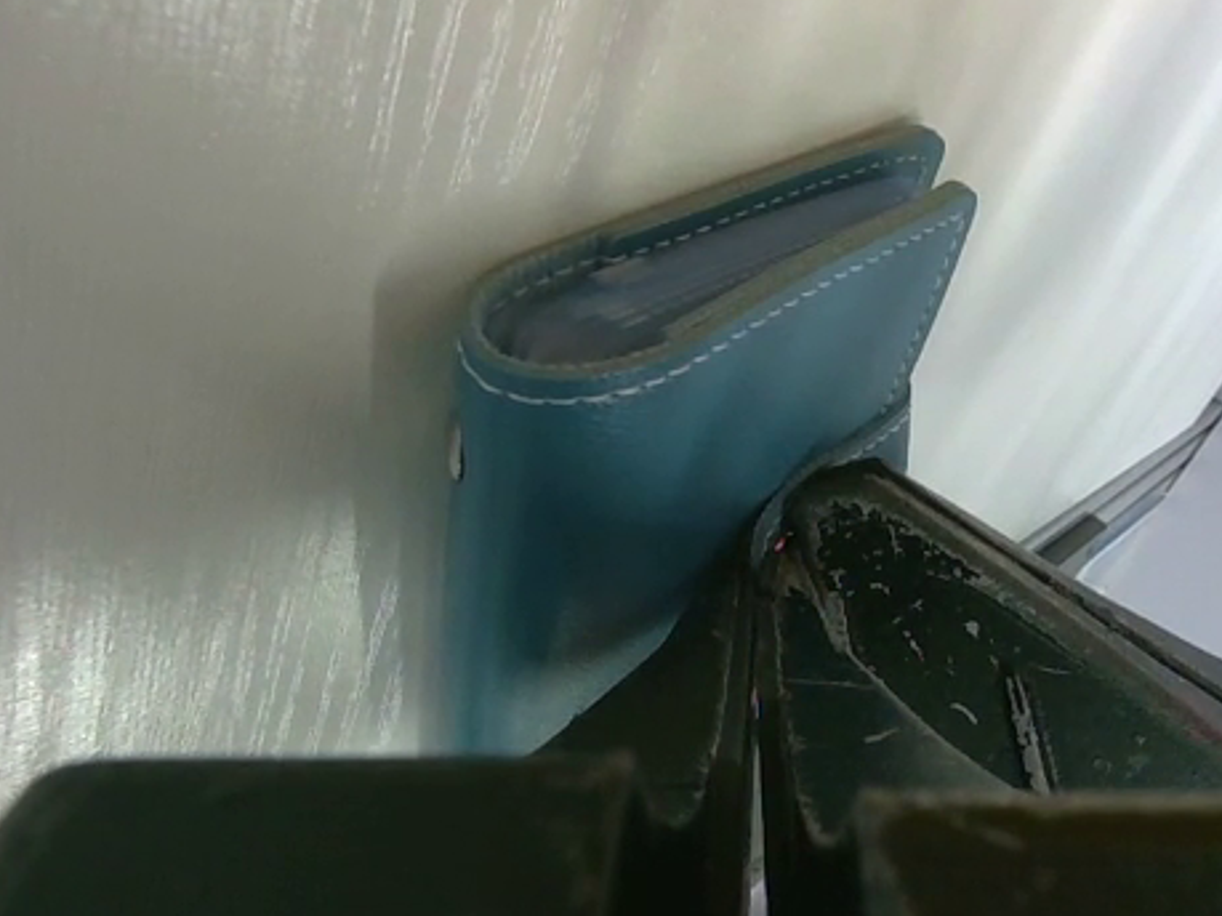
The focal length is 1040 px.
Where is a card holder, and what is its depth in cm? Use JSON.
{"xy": [640, 422], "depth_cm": 9.7}
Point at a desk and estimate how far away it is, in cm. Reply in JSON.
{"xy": [203, 129], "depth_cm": 6.3}
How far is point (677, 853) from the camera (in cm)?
4.4
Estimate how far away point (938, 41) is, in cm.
11.8
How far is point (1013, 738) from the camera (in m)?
0.133
